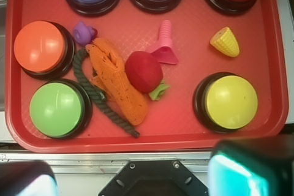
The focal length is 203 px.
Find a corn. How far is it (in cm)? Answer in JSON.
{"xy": [225, 42], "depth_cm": 27.4}
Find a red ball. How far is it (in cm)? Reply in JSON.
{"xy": [143, 71], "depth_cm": 26.3}
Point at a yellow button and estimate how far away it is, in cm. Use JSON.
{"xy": [231, 101], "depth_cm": 26.0}
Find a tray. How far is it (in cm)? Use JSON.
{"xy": [188, 24], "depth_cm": 30.3}
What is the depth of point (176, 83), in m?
0.299
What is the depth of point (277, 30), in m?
0.288
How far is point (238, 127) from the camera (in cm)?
26.5
